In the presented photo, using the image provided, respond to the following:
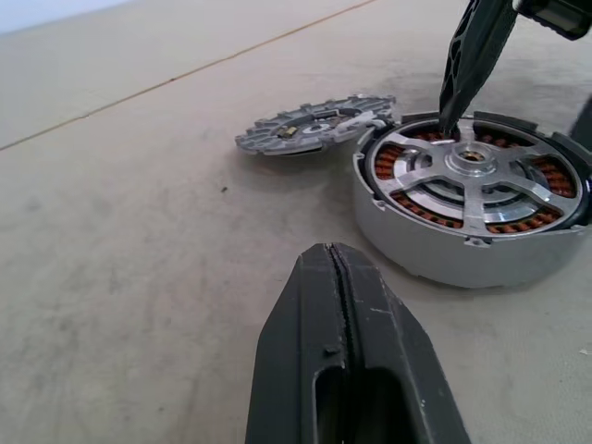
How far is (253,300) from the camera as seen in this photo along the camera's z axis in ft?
0.399

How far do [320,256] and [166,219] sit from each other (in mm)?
97

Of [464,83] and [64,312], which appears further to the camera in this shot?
[464,83]

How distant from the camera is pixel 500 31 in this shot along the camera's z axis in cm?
15.6

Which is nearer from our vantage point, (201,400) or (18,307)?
(201,400)

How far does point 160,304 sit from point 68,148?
5.48 inches

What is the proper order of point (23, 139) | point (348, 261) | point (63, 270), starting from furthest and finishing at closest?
point (23, 139)
point (63, 270)
point (348, 261)

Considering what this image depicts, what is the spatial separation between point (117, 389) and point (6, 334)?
0.156 ft

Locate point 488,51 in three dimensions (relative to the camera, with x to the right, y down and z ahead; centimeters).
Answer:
(8.4, -7.6, 15.8)

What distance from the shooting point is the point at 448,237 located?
0.367ft

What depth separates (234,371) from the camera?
104mm

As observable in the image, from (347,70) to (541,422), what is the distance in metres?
0.245

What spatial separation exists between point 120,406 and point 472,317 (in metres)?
0.106

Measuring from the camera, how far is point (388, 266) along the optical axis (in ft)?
0.432

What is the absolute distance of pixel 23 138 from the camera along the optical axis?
0.218 metres

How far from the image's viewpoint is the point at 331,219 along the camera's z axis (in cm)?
15.1

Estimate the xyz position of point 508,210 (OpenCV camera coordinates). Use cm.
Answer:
(7.4, -0.5, 12.7)

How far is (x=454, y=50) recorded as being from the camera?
0.172 m

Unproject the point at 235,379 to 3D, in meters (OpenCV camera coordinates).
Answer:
(-0.017, 0.043, 0.102)

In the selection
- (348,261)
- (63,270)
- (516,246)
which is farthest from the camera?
(63,270)

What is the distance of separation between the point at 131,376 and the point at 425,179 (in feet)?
0.393

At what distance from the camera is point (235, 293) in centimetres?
12.4
